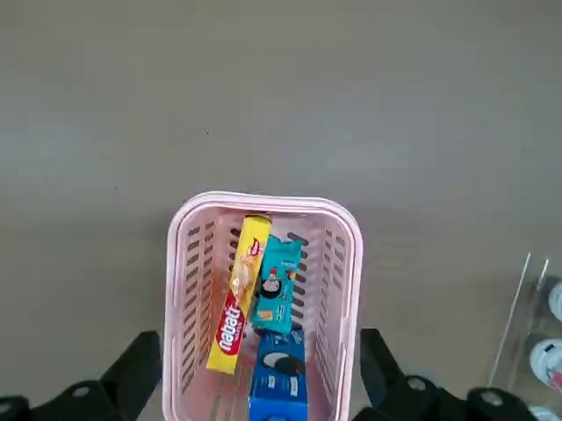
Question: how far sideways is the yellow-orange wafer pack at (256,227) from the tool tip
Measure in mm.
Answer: Left by 22 mm

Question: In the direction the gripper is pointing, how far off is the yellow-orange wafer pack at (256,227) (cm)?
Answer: 24.6 cm

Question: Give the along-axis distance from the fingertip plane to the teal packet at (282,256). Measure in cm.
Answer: 30.9 cm

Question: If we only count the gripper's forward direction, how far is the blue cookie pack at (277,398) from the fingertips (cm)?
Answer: 16.5 cm

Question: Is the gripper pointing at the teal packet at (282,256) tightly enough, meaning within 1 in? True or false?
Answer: False

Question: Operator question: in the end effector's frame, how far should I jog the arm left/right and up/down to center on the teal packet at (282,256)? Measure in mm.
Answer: Right by 7 mm, then down by 43 mm

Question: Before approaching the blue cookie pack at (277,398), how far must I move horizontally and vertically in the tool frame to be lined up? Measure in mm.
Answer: Right by 4 mm, then down by 152 mm

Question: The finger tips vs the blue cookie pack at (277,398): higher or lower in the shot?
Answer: Higher

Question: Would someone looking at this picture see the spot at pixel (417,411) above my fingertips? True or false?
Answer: False

